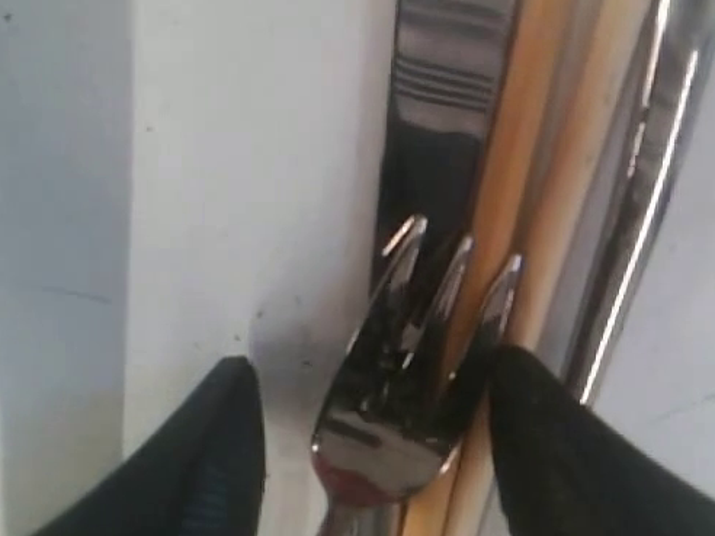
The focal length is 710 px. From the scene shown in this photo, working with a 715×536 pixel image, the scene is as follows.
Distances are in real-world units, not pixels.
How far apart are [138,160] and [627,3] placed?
0.08 metres

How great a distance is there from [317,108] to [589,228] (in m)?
0.05

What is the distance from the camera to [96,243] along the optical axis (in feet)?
0.39

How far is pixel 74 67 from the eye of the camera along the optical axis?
4.29 inches

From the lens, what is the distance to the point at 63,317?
12.2cm

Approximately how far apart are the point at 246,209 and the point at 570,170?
0.05 metres

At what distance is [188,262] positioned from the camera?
0.394 ft

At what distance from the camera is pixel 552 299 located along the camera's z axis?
0.394 ft

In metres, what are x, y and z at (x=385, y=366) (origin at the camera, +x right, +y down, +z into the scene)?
(0.005, 0.016, 0.116)

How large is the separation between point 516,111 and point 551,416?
1.75 inches

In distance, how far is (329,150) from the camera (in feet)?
0.37

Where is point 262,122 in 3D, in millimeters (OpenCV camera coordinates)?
(-15, -23, 113)

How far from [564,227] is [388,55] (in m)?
0.04

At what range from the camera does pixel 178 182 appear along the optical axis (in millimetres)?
115

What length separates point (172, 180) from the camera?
0.12 metres

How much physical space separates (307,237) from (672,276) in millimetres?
62

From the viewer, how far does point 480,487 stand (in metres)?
0.13

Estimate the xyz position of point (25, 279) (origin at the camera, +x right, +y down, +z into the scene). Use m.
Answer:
(-0.055, 0.002, 0.119)
